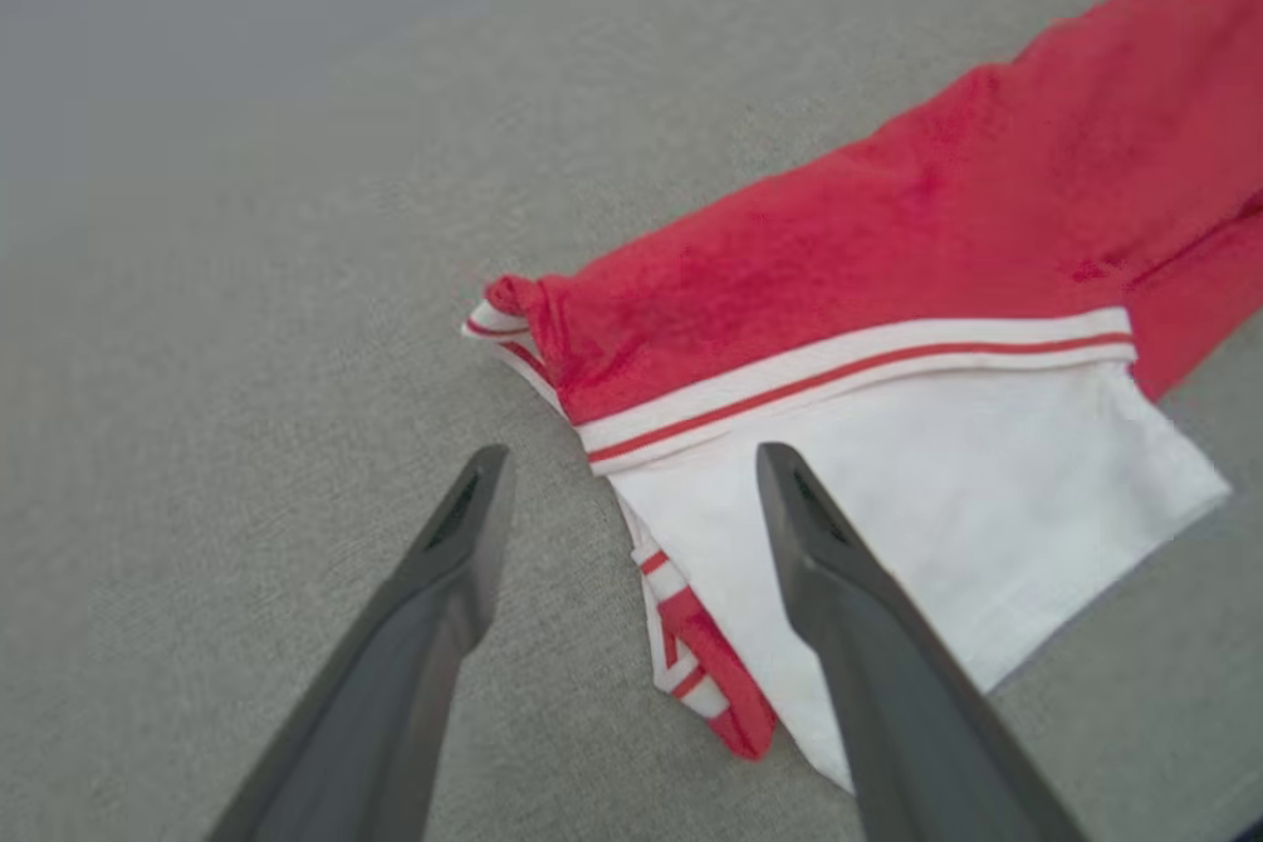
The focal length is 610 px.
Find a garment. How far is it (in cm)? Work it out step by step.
Location: (899, 312)
Edges: (935, 97), (1209, 505)
Size in pixels = √((1209 - 935)² + (505 - 97)²) = 491 px
True size ≈ 15.3 cm
Depth = focal length × true size / size in pixels = 610 × 15.3 / 491 = 19.0 cm
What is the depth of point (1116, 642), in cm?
16.9
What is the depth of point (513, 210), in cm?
22.5
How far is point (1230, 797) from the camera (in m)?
0.157
